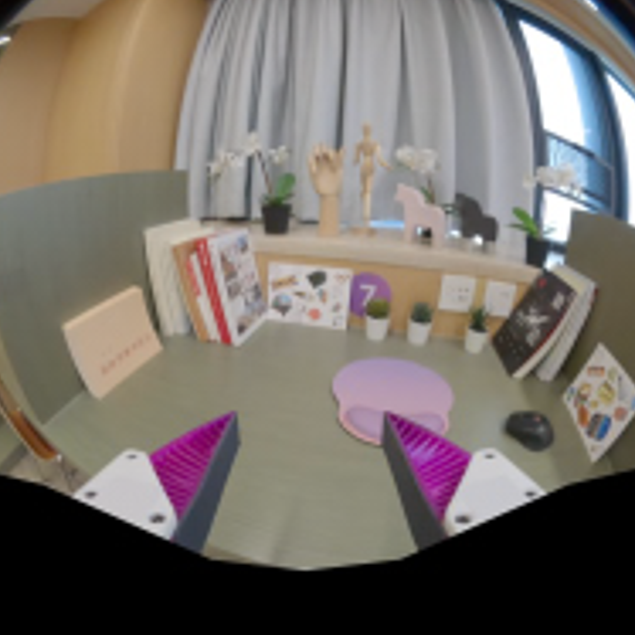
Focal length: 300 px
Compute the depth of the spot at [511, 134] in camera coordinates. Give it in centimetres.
75.2 centimetres
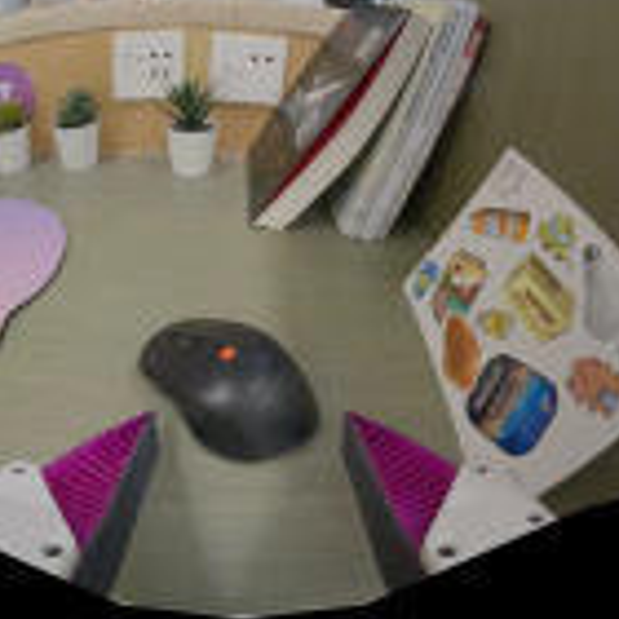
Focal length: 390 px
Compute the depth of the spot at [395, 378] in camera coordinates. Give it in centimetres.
25.9 centimetres
